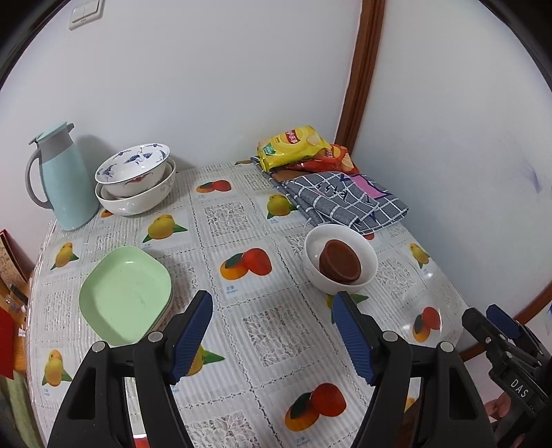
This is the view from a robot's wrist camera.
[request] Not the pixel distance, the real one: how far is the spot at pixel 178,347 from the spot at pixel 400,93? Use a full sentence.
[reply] The estimated distance from the spot at pixel 400,93 to the spot at pixel 178,347 is 0.737 meters.
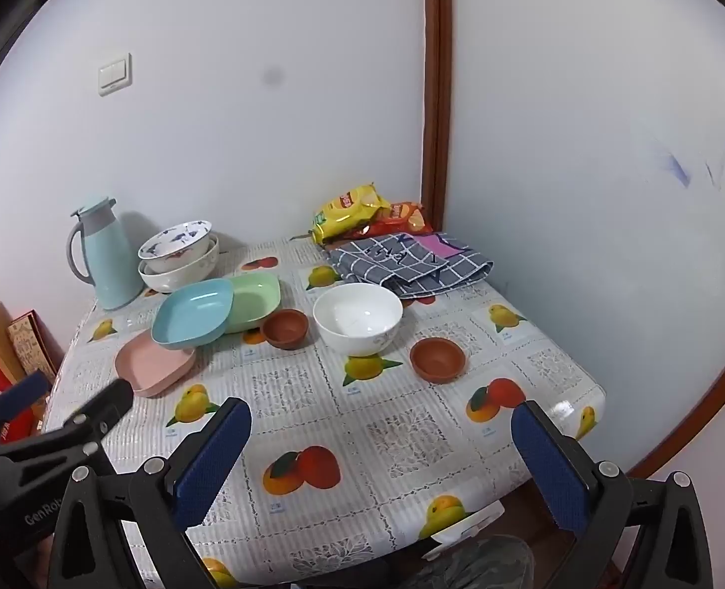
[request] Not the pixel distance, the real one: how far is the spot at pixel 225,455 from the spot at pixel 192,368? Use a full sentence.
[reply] The estimated distance from the spot at pixel 192,368 to the spot at pixel 225,455 is 0.381 meters.
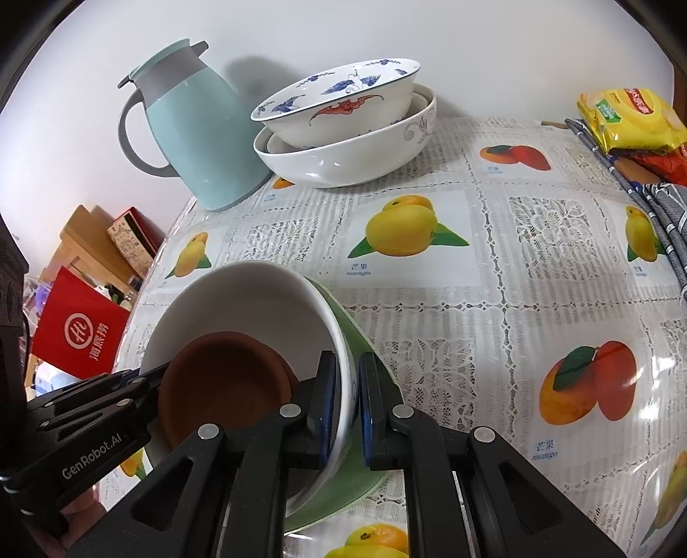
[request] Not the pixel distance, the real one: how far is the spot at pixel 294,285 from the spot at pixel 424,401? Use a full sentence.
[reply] The estimated distance from the spot at pixel 424,401 to the spot at pixel 294,285 is 0.093 meters.
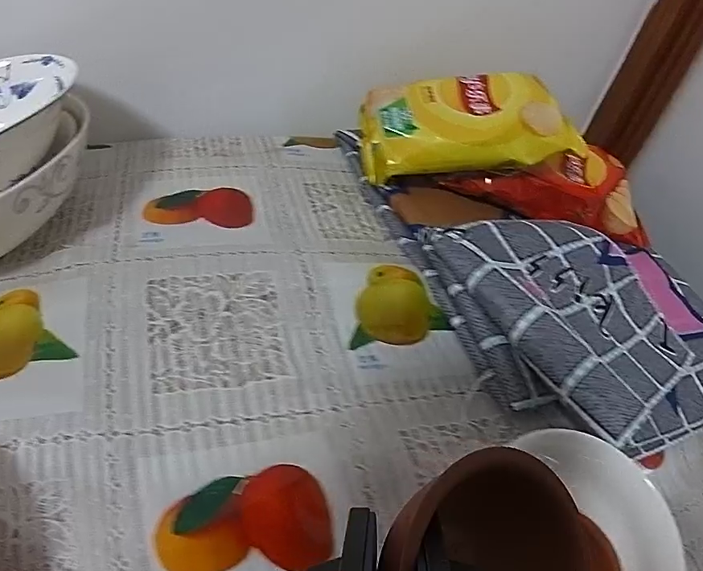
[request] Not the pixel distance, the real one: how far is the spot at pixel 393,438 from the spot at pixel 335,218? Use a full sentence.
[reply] The estimated distance from the spot at pixel 335,218 to the spot at pixel 393,438 is 0.191 meters.
